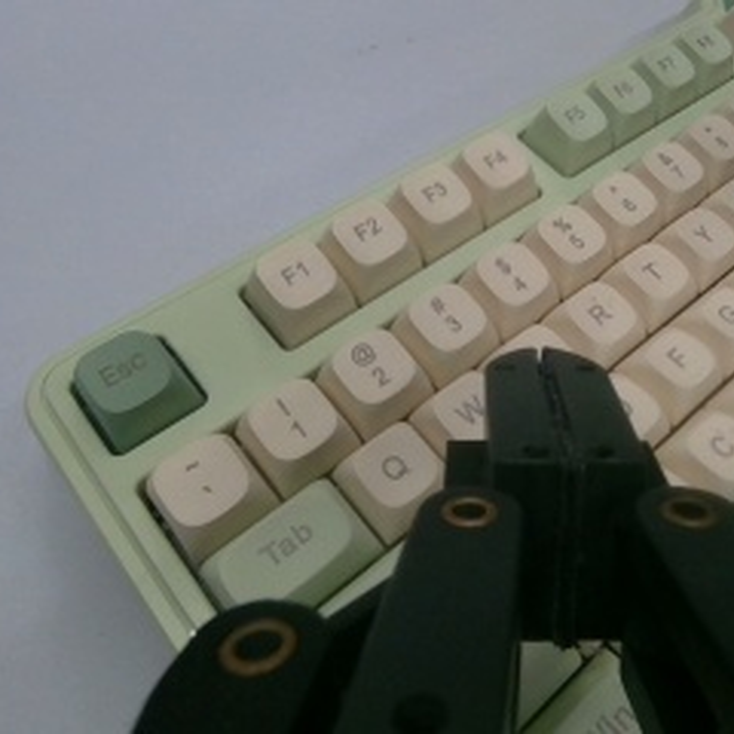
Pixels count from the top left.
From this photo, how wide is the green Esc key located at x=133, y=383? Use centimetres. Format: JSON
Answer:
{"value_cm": 1.8}
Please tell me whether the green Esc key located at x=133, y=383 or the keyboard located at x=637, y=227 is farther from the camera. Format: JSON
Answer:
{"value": "keyboard"}
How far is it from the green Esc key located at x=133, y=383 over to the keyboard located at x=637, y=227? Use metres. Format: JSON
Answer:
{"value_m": 0.115}
